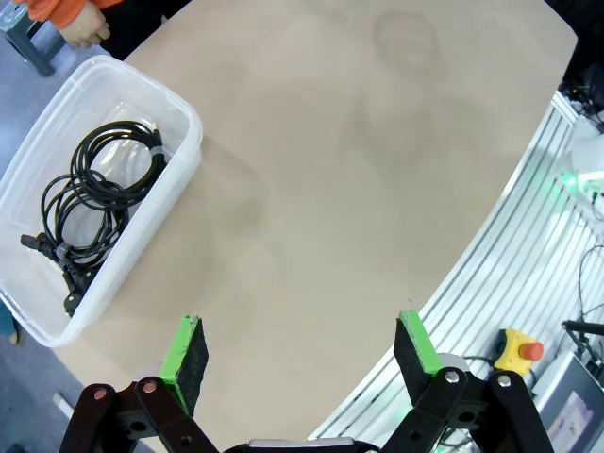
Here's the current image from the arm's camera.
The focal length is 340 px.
Say the depth of the spot at (88, 239).
Answer:
421 millimetres
I need to know: is the spot at (390, 155) nearer the camera than the spot at (395, 393) is? Yes or no?
Answer:
yes
Tell me the distance from the camera to the spot at (169, 233).
Answer:
440 millimetres
